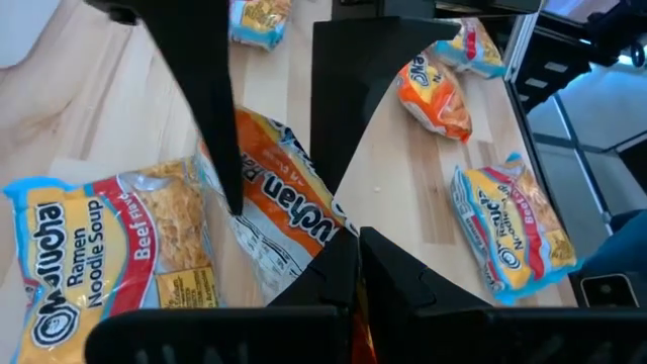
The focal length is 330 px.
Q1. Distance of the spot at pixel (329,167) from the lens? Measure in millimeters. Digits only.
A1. 129

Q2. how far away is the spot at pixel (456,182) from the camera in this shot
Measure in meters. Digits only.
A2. 0.328

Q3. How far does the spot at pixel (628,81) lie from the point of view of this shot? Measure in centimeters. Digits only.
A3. 240.6

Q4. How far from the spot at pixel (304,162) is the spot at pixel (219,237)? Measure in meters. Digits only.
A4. 0.168

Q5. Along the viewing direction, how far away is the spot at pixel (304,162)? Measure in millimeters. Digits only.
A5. 118

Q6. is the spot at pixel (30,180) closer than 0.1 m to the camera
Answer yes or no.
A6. no

